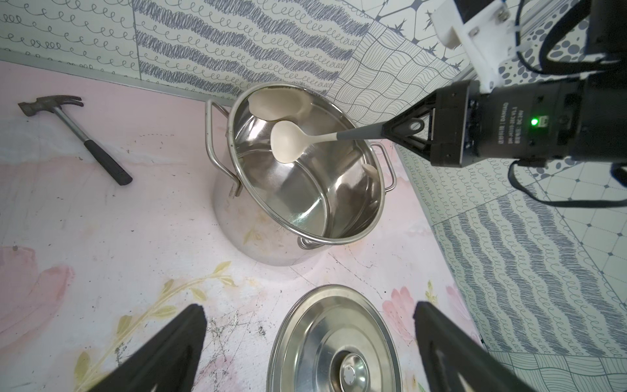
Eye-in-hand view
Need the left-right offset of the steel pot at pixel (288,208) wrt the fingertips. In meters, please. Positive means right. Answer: -0.043
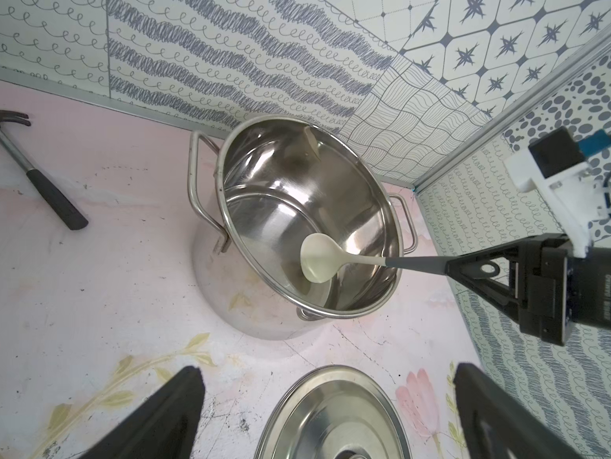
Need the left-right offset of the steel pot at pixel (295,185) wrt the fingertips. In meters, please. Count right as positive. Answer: -0.060
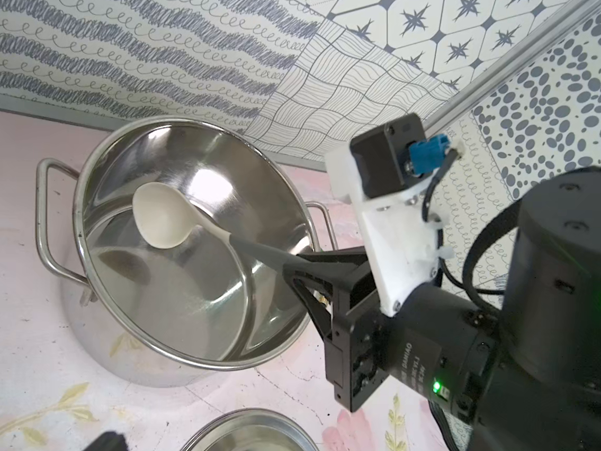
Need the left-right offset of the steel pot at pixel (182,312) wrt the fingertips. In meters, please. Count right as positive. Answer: -0.155
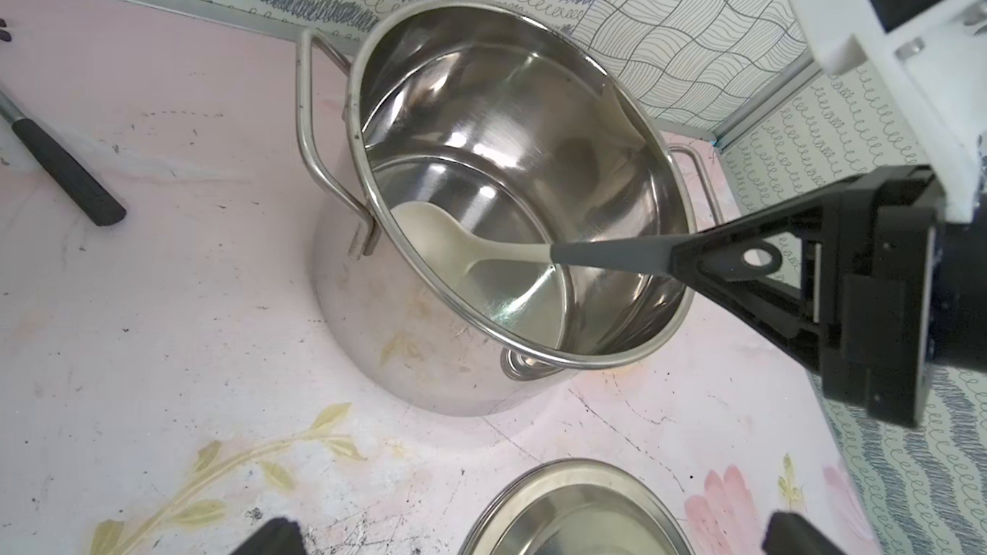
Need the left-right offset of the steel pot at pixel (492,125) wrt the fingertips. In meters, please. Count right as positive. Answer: -0.039
